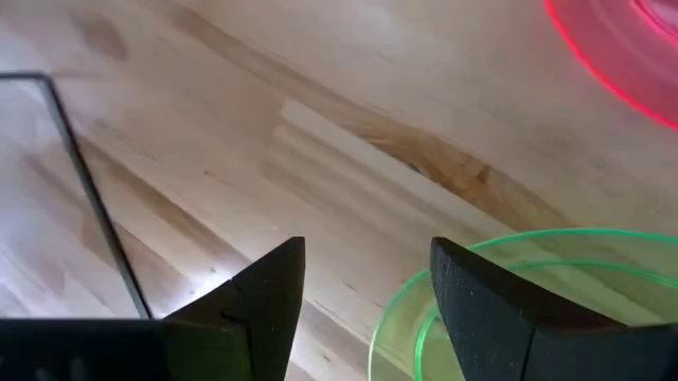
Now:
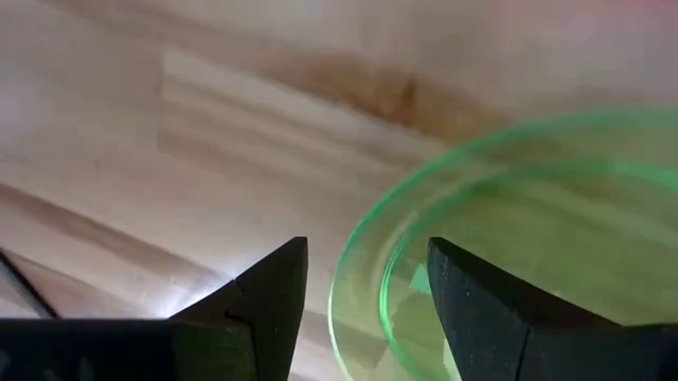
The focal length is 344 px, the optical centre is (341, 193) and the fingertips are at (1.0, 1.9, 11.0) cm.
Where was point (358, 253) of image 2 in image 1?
[410, 296]
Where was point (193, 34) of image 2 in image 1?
[312, 91]
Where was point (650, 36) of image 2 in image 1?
out of view
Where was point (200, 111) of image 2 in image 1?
[301, 151]
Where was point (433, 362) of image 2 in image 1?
out of view
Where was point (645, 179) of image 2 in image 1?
out of view
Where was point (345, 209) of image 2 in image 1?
[407, 256]
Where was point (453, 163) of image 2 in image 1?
[515, 242]
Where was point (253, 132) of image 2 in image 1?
[340, 177]
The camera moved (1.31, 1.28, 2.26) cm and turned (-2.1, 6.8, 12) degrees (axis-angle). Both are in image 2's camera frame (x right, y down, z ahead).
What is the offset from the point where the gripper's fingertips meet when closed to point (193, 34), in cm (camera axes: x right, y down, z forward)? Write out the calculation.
In image 1: (312, 91)
Lens distortion: small
With the camera's turn undone = (312, 91) rotated by (2.1, -6.8, -12) degrees = (247, 88)
Disparity in x = 247 - 193 = 54 px
Pixels from centre = 247 - 341 = -94 px
Depth = (focal length * move right - pixels from centre * move ahead) / disparity = (344 * 1.31 - (-94) * 2.26) / 54 = (450.64 - (-212.44)) / 54 = 663.08 / 54 = 12.3 cm
Right of the camera: about -5.4 cm
Down from the camera: about -5.8 cm
From the fingertips = (right, down, depth) - fingertips = (-5.4, -5.8, 12.3) - (1.0, 1.9, 11.0) = (-6.4, -7.7, 1.3) cm
If I closed now, would that point be between the fingertips? no
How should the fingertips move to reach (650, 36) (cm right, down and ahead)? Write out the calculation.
In image 1: out of view, so can't triangulate
Depth: about 9.5 cm
Right of the camera = (x - centre x) * depth / focal length = (650 - 341) * 9.5 / 344 = 8.5 cm
Down from the camera = (y - centre y) * depth / focal length = (36 - 193) * 9.5 / 344 = -4.3 cm
From the fingertips = (right, down, depth) - fingertips = (8.5, -4.3, 9.5) - (1.0, 1.9, 11.0) = (7.5, -6.2, -1.5) cm
If I closed now, would that point be between the fingertips? no
